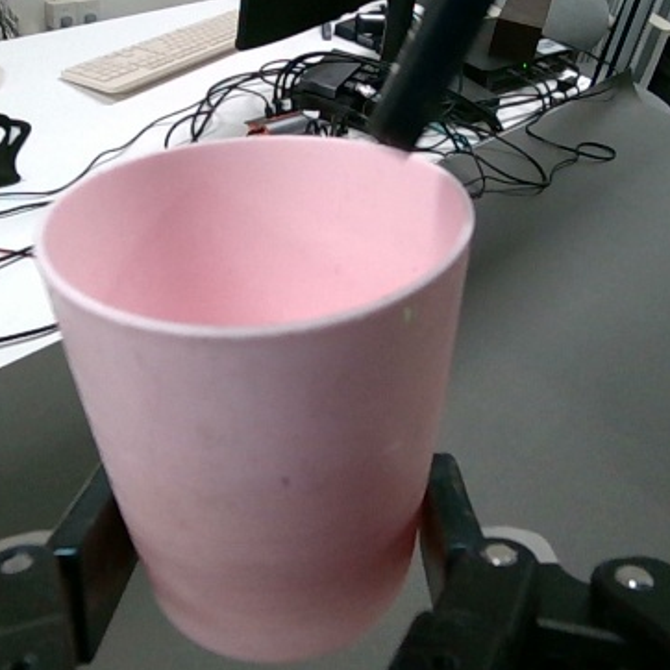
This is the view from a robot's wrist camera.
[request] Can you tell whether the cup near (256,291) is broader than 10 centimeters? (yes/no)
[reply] no
